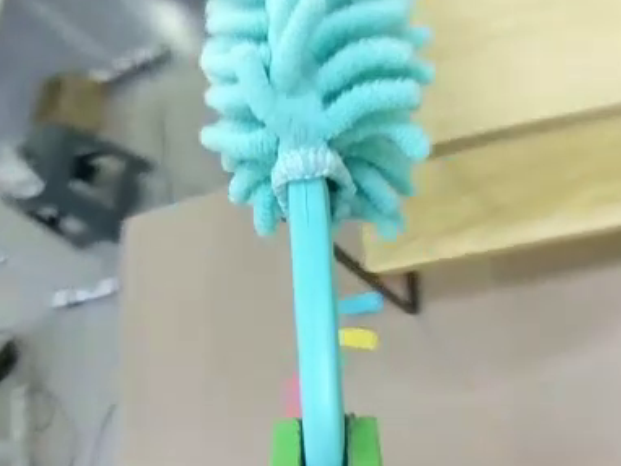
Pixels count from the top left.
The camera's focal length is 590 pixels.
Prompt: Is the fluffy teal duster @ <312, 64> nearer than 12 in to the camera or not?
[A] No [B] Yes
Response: B

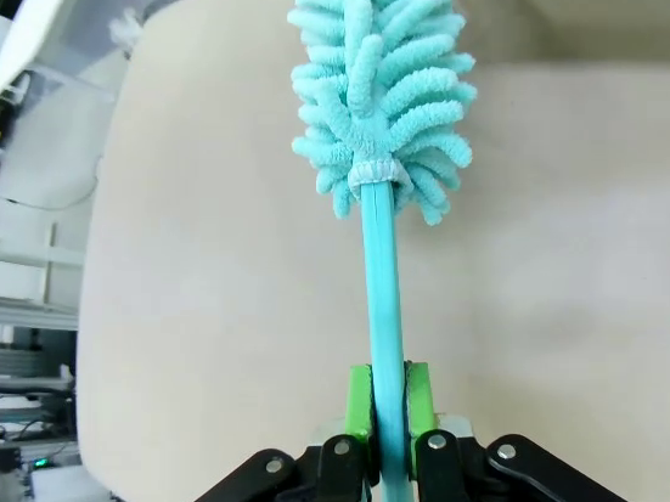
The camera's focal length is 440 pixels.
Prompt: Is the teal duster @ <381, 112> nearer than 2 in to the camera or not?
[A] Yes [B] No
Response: B

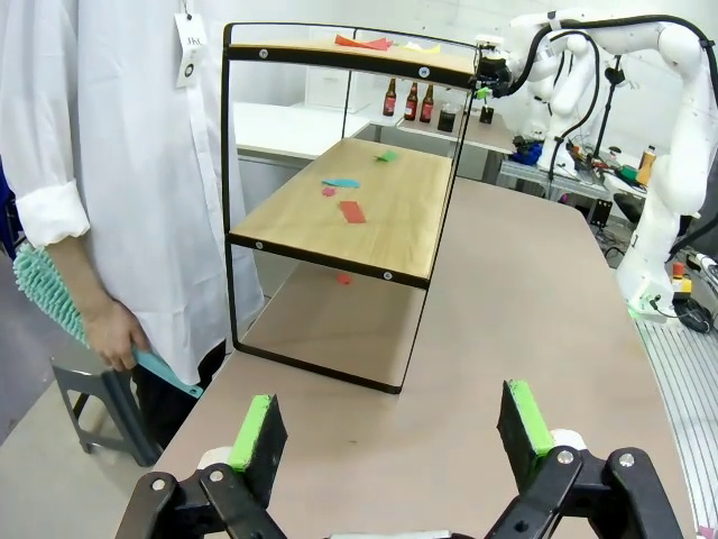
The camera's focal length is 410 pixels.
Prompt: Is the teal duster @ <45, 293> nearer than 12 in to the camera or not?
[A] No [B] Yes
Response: A

